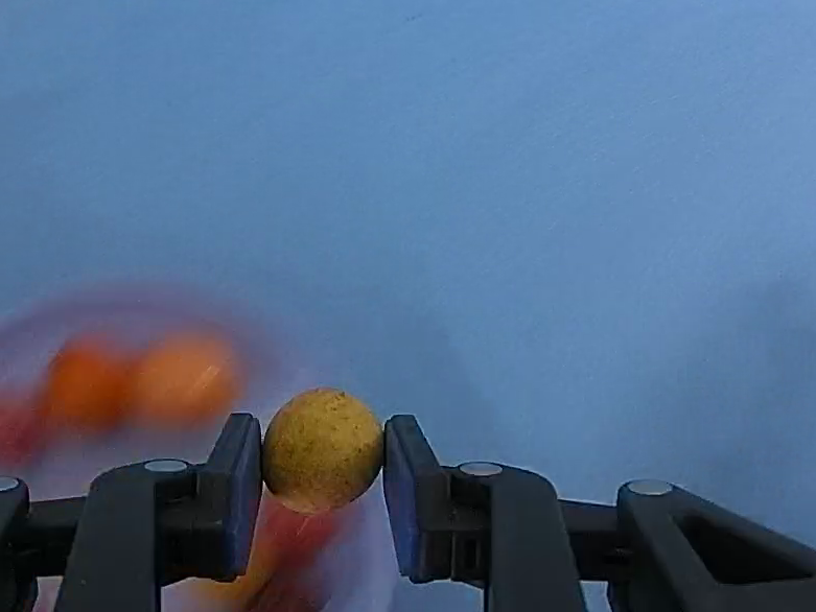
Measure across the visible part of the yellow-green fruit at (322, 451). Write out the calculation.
Physical size ≈ 2.3 cm
Opposite edges: (322, 389), (322, 512)
Size in pixels = 512 - 389 = 123 px
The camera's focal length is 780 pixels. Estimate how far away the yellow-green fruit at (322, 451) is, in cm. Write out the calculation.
Distance from the camera = focal length * physical size / size in pixels = 780 * 2.3 / 123 = 14.6 cm
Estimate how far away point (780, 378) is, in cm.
26.0
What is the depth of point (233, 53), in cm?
37.2
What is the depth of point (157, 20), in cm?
39.0
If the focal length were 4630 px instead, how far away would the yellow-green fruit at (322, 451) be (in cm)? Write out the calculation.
Distance from the camera = focal length * physical size / size in pixels = 4630 * 2.3 / 123 = 86.6 cm
